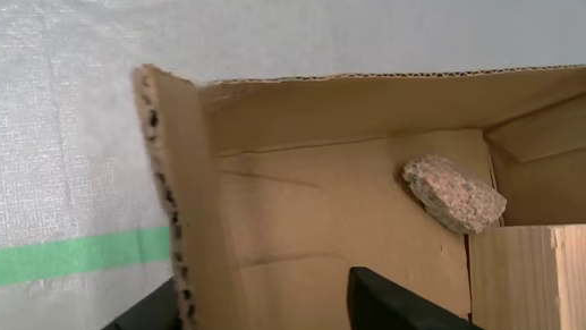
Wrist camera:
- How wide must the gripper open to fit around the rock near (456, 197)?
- Maybe 1.3 inches.
